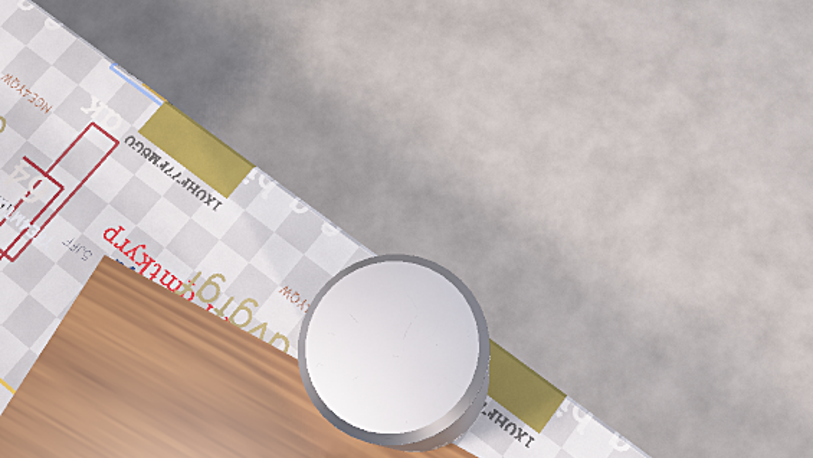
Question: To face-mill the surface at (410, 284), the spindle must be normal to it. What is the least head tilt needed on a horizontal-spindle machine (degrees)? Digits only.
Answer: 90

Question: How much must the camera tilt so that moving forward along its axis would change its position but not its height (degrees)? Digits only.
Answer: 72

